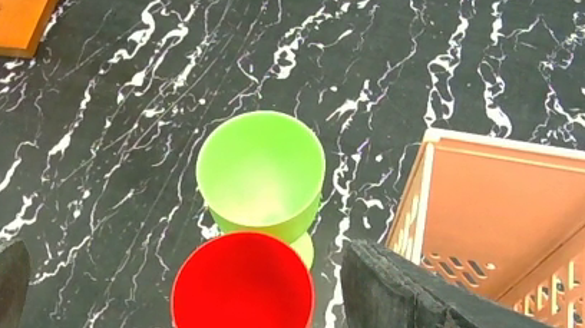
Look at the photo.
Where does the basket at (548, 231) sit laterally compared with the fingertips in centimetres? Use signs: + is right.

17.8

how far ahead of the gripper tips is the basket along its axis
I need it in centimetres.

7.5

